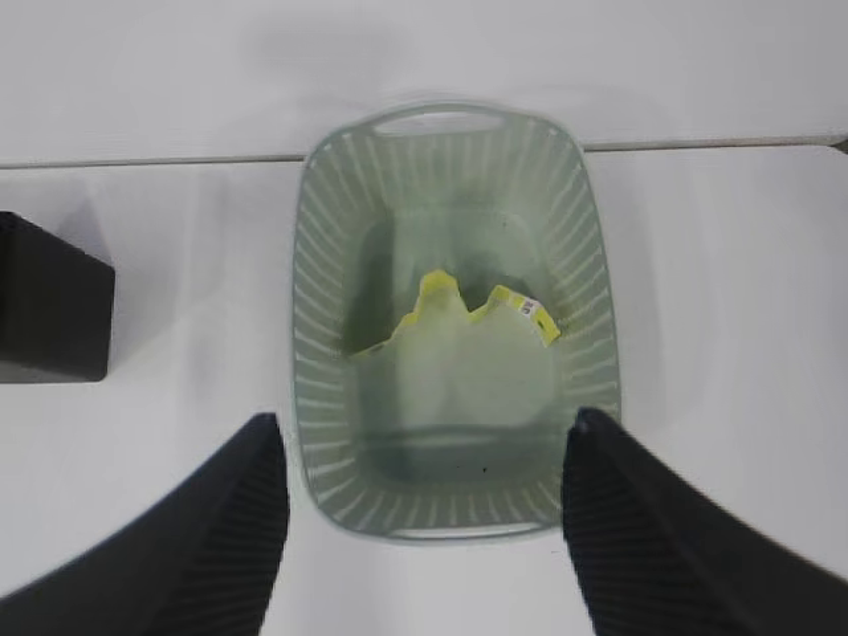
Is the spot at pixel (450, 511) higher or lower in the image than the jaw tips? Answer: The spot at pixel (450, 511) is lower in the image.
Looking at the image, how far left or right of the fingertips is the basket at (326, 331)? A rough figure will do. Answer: Close to 5 centimeters left.
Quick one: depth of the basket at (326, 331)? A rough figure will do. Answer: Roughly 36 centimeters from the viewpoint.
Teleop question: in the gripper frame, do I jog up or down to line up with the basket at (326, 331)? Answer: Move down.
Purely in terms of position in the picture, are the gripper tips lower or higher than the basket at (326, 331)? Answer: In the picture, the gripper tips appear lower than the basket at (326, 331).
